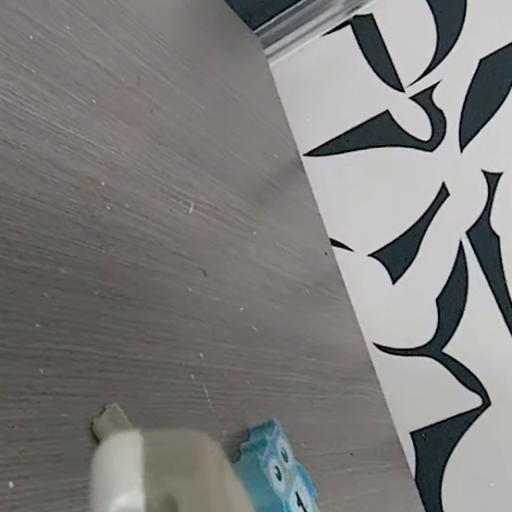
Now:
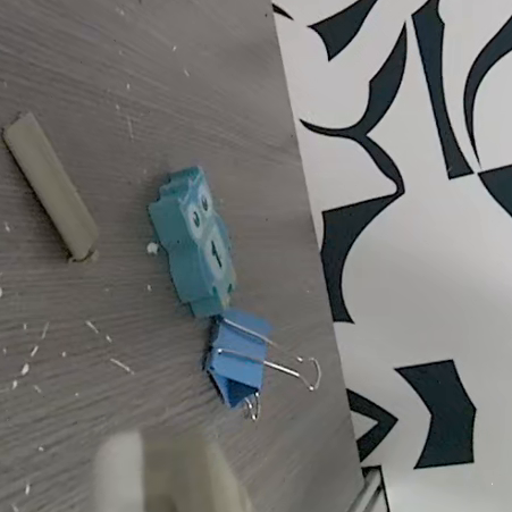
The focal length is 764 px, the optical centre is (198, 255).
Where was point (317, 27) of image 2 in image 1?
[376, 255]
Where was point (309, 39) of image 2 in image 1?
[370, 266]
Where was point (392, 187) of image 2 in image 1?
[477, 400]
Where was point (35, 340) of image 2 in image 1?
out of view
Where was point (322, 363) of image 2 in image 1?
out of view
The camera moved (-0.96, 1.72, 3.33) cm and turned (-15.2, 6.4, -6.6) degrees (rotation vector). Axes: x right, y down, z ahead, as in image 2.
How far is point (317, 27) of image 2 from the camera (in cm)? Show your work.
In image 1: (376, 255)
Lens distortion: small, but non-square pixels can throw off triangulation
Depth by eye ≈ 80.8 cm
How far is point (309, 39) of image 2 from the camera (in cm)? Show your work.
In image 1: (370, 266)
Lens distortion: small, but non-square pixels can throw off triangulation
Depth by eye ≈ 81.2 cm
